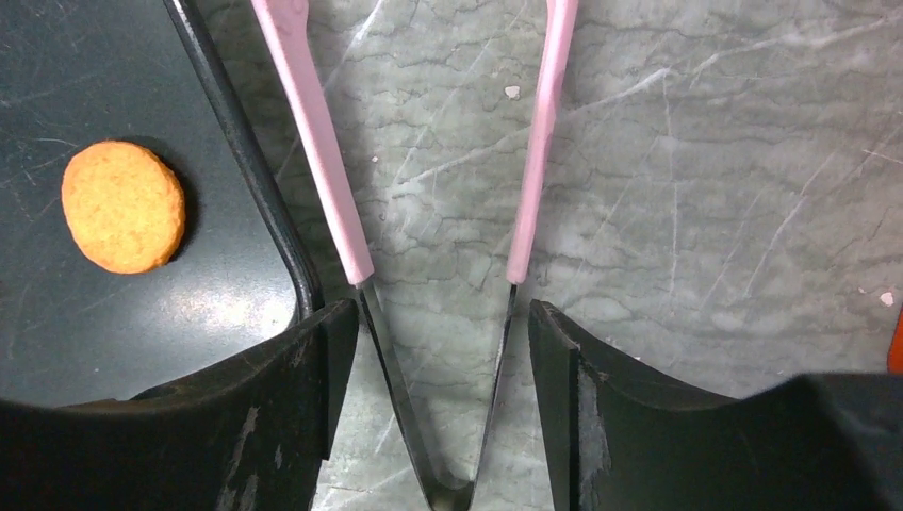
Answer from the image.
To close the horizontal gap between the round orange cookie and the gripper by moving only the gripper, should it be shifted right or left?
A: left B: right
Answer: A
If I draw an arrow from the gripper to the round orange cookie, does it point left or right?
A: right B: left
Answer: B
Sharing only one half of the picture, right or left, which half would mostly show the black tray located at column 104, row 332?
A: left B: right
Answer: A
